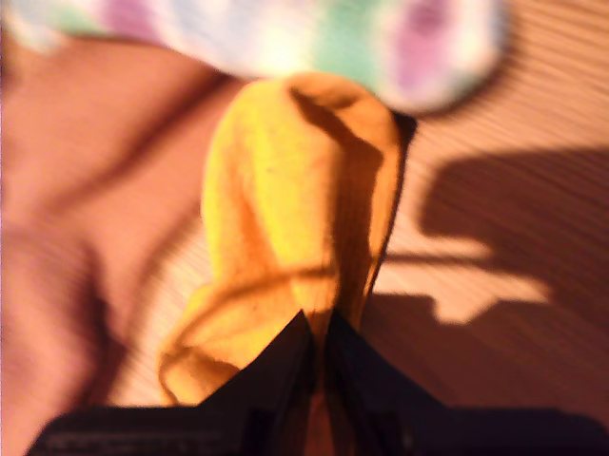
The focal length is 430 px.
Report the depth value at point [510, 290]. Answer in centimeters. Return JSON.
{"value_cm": 12.1}
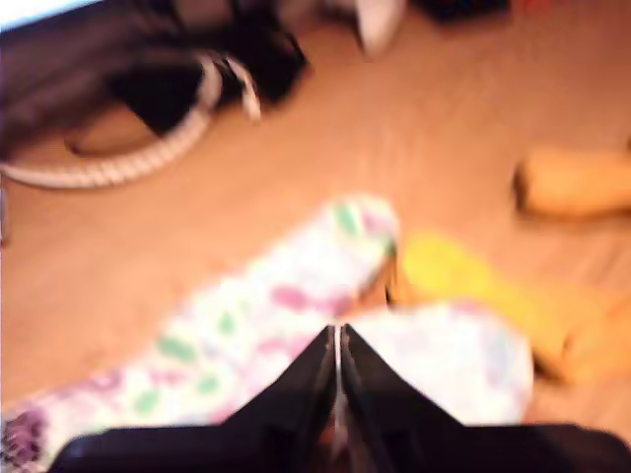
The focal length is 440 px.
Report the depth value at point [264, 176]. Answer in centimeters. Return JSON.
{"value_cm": 37.2}
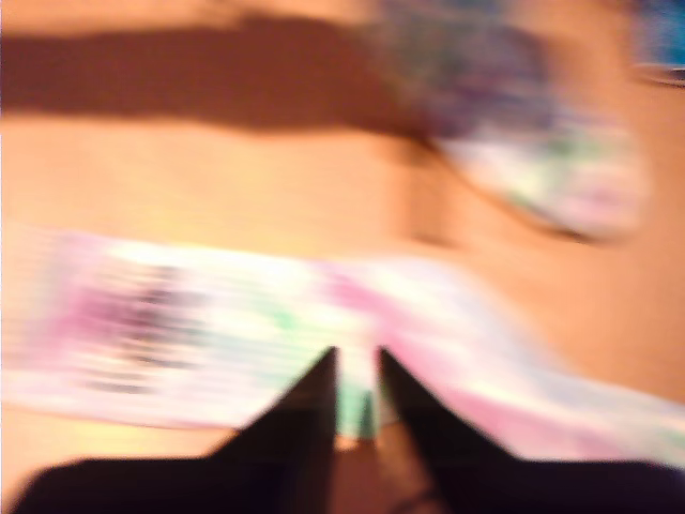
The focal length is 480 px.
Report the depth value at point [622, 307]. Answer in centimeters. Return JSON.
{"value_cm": 24.5}
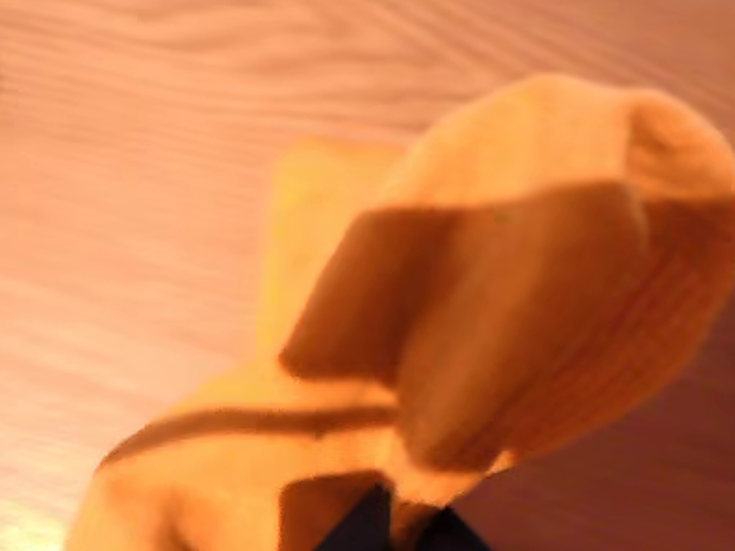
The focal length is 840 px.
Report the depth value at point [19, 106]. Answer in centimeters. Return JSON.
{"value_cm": 26.4}
